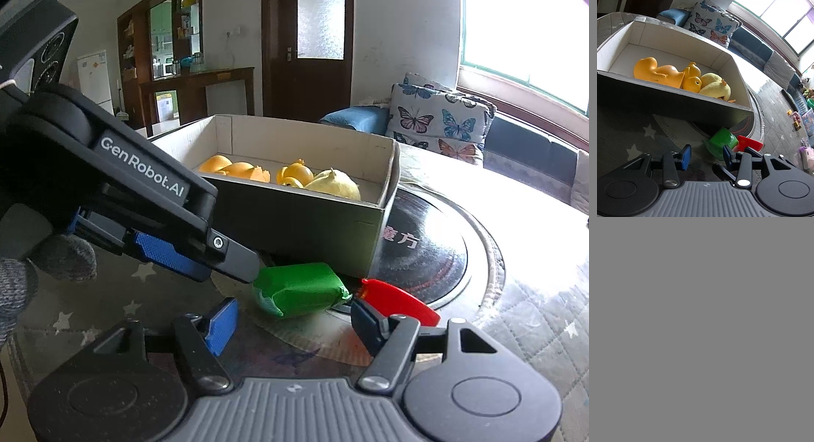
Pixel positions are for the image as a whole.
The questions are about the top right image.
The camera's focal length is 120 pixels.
How far away from the viewer does the box at (656,98) sit in mm? Just the number.
152
Estimate the camera's range to the red cup at (749,143). I need it in mm. Just the number.
216
Determine whether pixel (741,85) is located at a distance greater than 200 millimetres from the camera. True or false?
True
Looking at this photo, what's the depth of pixel (673,102) in mm? Just the number.
161
